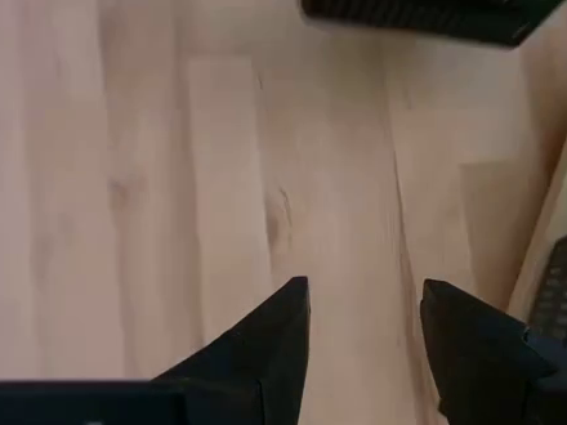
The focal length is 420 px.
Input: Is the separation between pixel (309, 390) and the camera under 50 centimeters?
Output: yes
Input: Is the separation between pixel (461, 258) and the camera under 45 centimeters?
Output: yes
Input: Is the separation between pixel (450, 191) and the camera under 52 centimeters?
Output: yes
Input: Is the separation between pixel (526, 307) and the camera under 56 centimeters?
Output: yes
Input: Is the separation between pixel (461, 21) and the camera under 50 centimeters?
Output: yes
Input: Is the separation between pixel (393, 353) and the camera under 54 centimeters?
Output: yes
